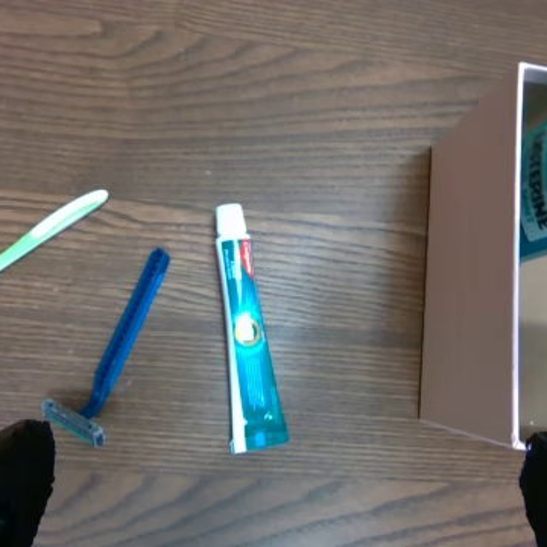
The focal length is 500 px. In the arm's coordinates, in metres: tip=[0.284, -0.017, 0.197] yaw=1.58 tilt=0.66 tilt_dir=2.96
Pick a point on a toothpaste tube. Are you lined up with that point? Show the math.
Toothpaste tube: at (259, 427)
Where the gripper would land if it went straight down: (232, 396)
Gap right in the image ~ 0.016 m
Gap up in the image ~ -0.017 m
Image right, in the arm's axes = (cos(yaw), sin(yaw)) = (cos(1.58), sin(1.58)) = (-0.009, 1.000)
Image up, in the arm's axes = (-sin(yaw), cos(yaw)) = (-1.000, -0.009)
Move = gap right * image right + gap up * image up = 0.016 * (-0.009, 1.000) + (-0.017) * (-1.000, -0.009) = (0.017, 0.016) m
Target = tip + move = (0.284, -0.017) + (0.017, 0.016) = (0.301, -0.001) m
Distance to move = sqrt(0.017**2 + 0.016**2) = 0.023 m
Lined up (within 0.02 m)? 0.023 >= 0.02, so no
